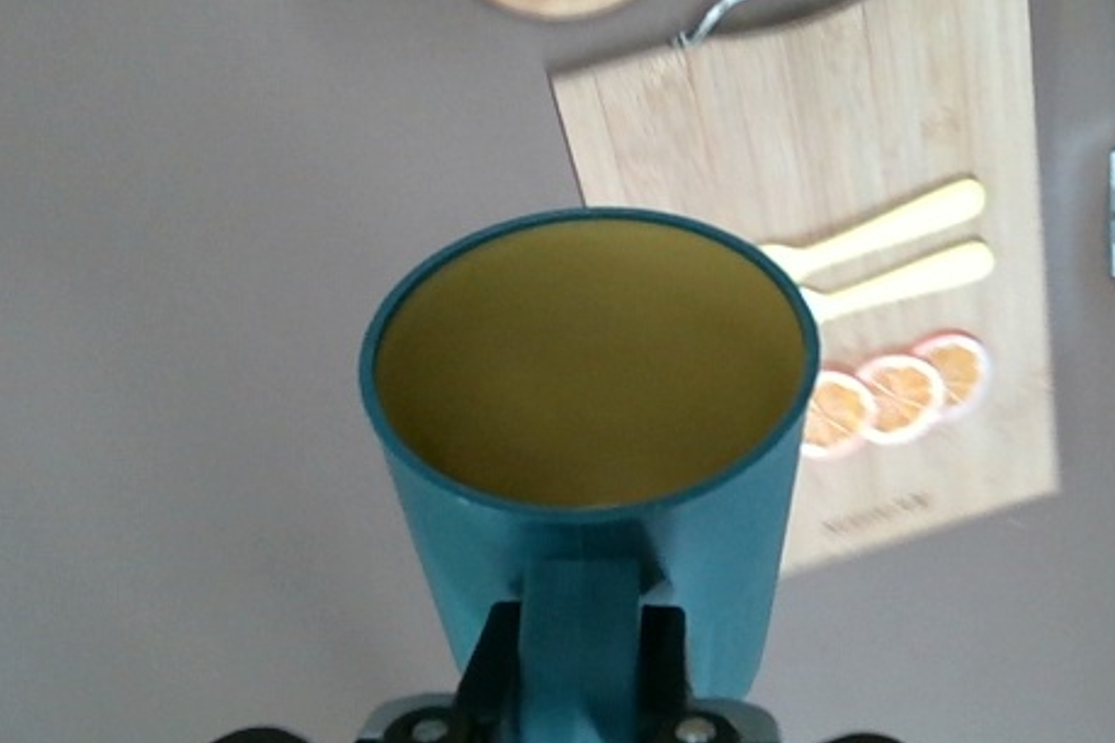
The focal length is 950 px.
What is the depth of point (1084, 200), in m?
0.528
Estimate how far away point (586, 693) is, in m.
0.133
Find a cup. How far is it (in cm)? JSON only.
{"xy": [591, 377], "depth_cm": 22.0}
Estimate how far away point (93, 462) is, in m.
0.511
